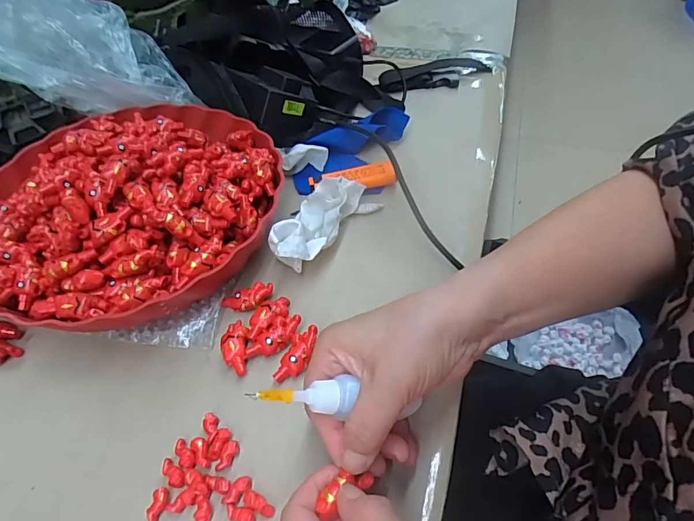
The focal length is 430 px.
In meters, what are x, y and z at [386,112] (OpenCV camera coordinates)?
(0.042, -0.156, 0.459)

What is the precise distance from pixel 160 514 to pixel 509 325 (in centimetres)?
22.7

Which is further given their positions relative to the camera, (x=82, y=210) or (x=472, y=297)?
(x=82, y=210)

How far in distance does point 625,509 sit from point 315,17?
583mm

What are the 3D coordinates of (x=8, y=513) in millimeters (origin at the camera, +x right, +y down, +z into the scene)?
(-196, 147, 251)

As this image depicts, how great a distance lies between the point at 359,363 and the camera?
0.230 metres

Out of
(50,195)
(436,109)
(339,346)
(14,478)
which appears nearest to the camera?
(339,346)

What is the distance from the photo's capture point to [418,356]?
0.217m

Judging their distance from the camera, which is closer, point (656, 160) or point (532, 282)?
point (532, 282)

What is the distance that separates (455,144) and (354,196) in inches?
5.48

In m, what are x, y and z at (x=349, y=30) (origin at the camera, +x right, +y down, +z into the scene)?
(0.003, -0.283, 0.534)

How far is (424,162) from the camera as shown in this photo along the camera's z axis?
43.7 centimetres

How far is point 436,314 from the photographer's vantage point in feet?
0.746

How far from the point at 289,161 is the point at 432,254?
16.7cm

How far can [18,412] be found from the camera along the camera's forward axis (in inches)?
11.47

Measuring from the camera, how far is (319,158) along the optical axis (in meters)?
0.429

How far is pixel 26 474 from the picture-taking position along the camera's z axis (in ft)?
0.868

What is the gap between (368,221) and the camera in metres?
0.387

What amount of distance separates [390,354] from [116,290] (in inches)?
7.68

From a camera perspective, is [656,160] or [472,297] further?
[656,160]

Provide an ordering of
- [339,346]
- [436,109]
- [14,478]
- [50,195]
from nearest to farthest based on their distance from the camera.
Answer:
[339,346]
[14,478]
[50,195]
[436,109]

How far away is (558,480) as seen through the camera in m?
0.308

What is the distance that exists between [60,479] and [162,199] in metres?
0.189
